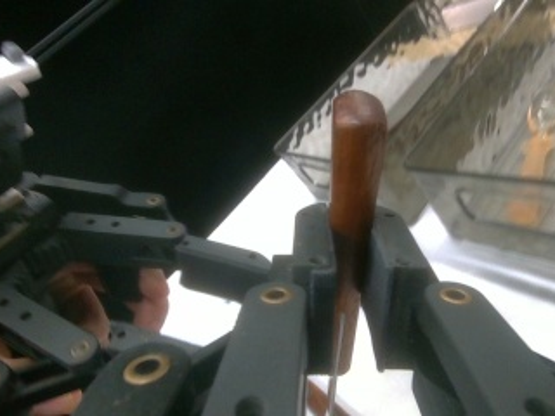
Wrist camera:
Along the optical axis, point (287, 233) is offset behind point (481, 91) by 0.149 m.
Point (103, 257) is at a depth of 0.166 m.
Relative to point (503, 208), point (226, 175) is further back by 1.172 m.
